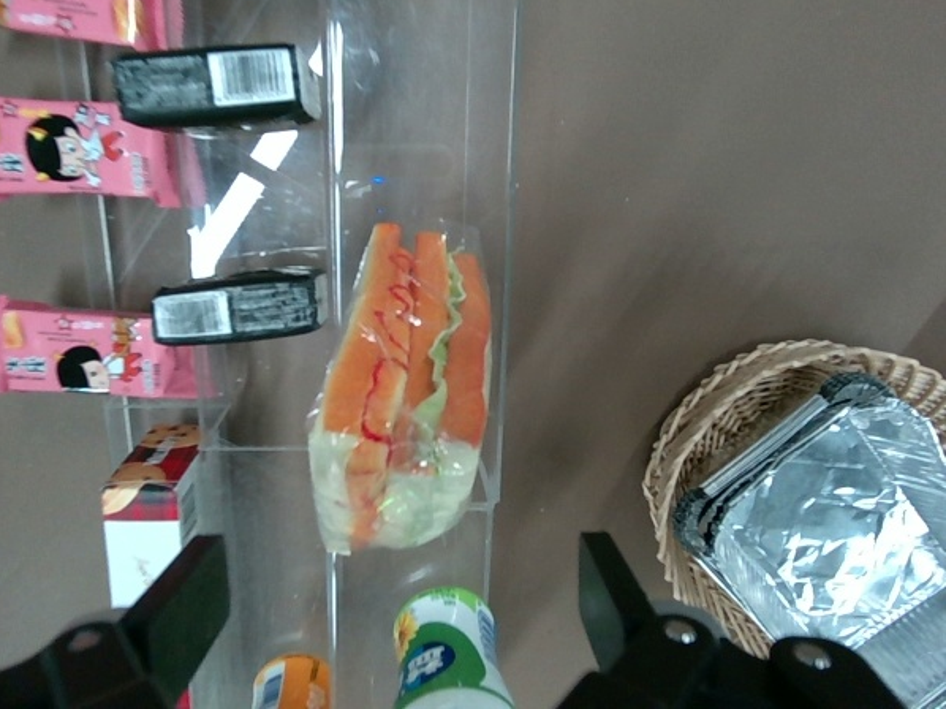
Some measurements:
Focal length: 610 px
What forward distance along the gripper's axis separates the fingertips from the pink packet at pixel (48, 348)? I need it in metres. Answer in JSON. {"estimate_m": 0.192}
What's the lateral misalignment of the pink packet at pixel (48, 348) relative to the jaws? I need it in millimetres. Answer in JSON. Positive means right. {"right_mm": -219}
